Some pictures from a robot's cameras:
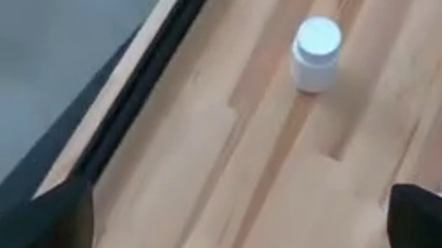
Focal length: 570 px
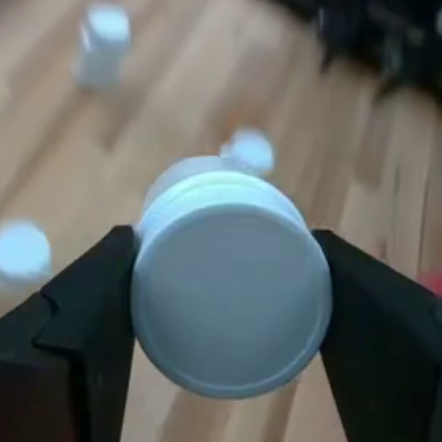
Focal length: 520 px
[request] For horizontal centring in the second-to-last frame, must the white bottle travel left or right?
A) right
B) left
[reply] B
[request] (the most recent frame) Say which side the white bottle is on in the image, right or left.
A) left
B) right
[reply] A
